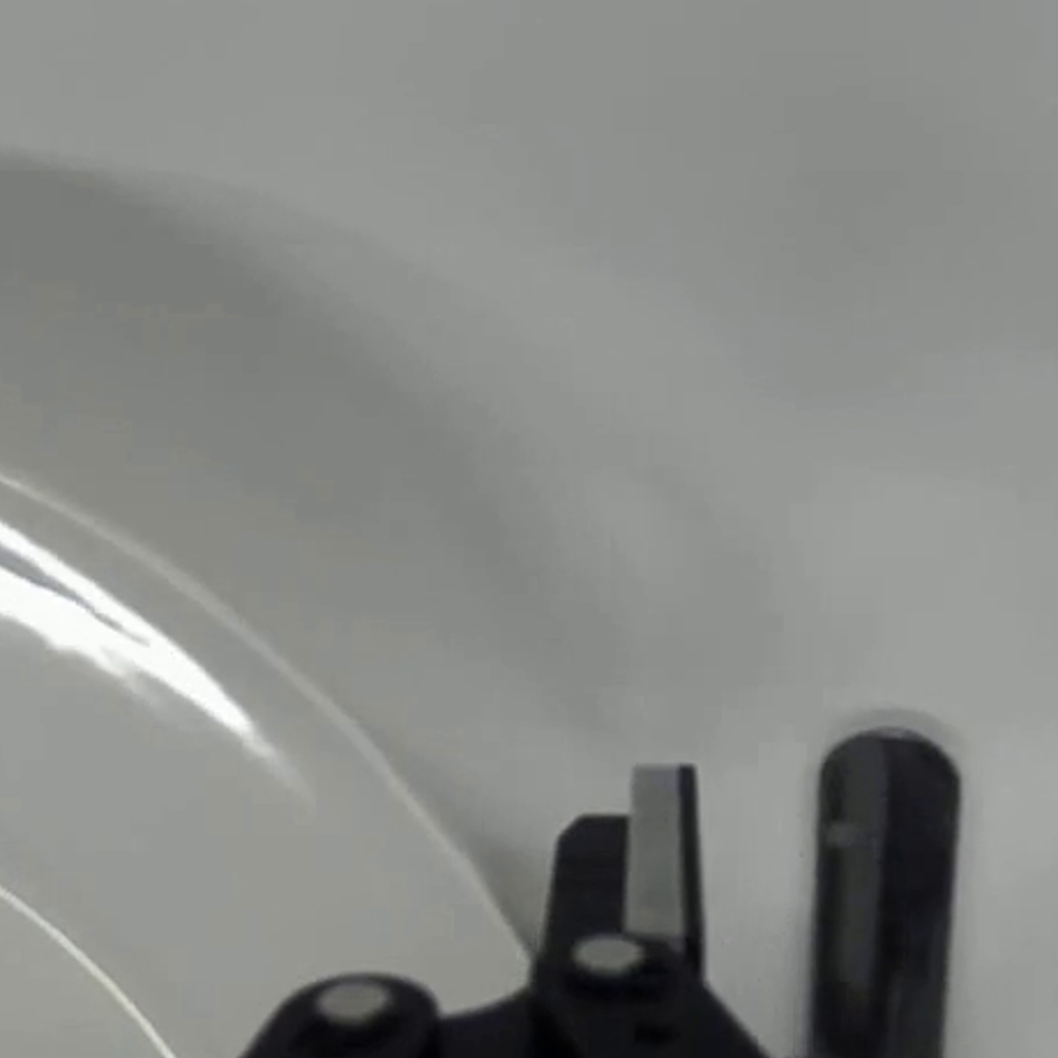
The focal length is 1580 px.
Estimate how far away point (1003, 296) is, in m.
0.174
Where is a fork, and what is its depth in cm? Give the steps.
Pixel: (883, 879)
Edges: (811, 940), (950, 945)
Size in pixels = sqrt((950 - 811)^2 + (945 - 940)^2) = 139 px
Real size ≈ 1.6 cm
Distance = focal length * real size / size in pixels = 1580 * 1.6 / 139 = 18.2 cm
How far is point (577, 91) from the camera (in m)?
0.178
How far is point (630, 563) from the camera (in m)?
0.182
